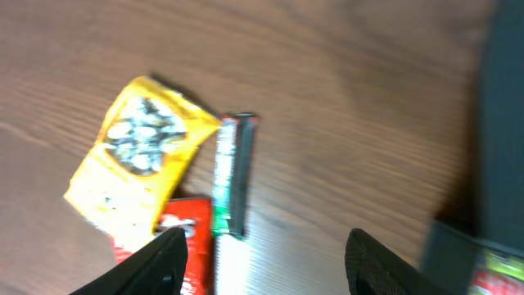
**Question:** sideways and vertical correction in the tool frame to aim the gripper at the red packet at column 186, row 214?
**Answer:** The in-plane displacement from the gripper axis to the red packet at column 186, row 214 amounts to 0.084 m left and 0.118 m down.

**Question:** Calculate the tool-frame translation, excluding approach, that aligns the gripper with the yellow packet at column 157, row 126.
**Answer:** The alignment correction needed for the yellow packet at column 157, row 126 in the end effector's frame is 0.111 m left and 0.030 m down.

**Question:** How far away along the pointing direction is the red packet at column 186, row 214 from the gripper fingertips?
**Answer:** The approach-axis offset between the TCP and the red packet at column 186, row 214 is 0.155 m.

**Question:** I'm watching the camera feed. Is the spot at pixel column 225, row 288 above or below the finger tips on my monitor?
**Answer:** In the image, the spot at pixel column 225, row 288 is below the finger tips.

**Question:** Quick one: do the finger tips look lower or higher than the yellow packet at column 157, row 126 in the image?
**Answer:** The finger tips are lower in the image.

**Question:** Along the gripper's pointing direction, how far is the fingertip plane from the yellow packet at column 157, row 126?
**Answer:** Along the gripper's pointing direction, the yellow packet at column 157, row 126 lies ahead of the fingertips by 0.188 m.

